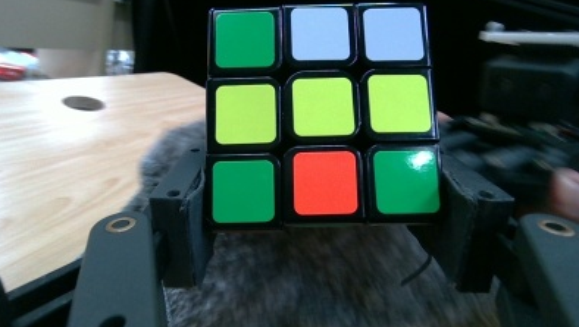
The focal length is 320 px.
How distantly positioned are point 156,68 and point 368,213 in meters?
1.580

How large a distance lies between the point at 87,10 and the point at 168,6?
51.9cm

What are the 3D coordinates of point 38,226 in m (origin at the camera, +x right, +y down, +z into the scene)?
(-0.186, 0.047, 0.231)

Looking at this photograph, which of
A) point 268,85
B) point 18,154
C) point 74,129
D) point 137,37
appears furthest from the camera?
point 137,37

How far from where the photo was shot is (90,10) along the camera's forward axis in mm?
1532

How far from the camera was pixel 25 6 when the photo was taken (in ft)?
4.306

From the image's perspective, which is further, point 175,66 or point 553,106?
point 175,66

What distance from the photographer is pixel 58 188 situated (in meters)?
0.270

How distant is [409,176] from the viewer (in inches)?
2.94

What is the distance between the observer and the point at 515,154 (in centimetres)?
17.0

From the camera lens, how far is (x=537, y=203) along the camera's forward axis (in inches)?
5.73

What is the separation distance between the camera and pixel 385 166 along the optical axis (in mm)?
75

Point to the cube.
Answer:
(321, 112)

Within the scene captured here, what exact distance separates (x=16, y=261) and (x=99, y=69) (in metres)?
1.810

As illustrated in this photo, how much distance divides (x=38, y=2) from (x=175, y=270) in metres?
1.811

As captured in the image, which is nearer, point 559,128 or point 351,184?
point 351,184

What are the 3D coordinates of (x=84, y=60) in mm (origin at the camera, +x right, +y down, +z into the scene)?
(-1109, -557, 1676)

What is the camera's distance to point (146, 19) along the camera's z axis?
1340 mm
